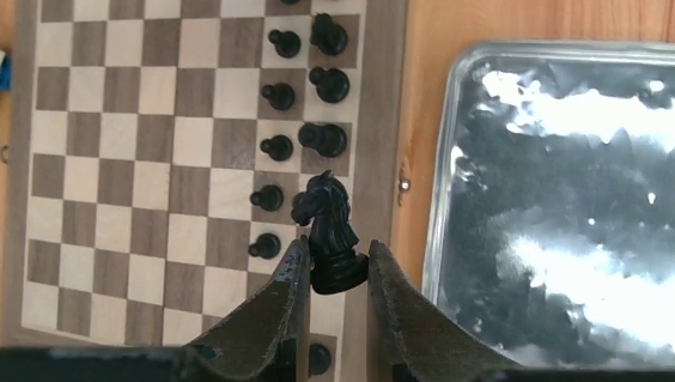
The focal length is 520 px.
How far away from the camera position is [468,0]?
0.973 feet

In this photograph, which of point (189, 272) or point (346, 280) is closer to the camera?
point (346, 280)

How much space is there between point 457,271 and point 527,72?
0.117 metres

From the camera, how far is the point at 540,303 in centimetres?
28.1

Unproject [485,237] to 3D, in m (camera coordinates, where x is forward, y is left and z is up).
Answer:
(0.290, -0.083, -0.026)

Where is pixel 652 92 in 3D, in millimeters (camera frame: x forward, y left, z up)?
(263, -163, 51)

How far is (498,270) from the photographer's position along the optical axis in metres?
0.288

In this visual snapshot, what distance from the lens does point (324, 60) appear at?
0.299 meters

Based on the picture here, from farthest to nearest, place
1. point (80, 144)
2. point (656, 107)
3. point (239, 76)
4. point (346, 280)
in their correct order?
point (80, 144) > point (239, 76) > point (656, 107) > point (346, 280)

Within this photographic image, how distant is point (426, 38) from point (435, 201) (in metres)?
0.096

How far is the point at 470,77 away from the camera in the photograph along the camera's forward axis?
0.291m

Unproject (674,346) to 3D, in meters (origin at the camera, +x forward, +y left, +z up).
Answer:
(0.260, -0.173, -0.080)

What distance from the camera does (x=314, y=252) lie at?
0.455 ft

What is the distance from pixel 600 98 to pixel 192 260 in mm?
255

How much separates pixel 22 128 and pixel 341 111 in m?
0.243

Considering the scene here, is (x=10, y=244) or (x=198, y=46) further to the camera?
(x=10, y=244)

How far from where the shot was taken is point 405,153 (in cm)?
30.7

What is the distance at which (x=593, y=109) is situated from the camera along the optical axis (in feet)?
0.892

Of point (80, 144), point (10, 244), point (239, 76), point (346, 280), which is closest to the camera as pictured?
point (346, 280)

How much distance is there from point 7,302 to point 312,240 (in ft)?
1.126

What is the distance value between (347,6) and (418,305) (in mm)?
234

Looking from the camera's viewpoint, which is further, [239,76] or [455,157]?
[239,76]

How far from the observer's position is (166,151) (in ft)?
1.093
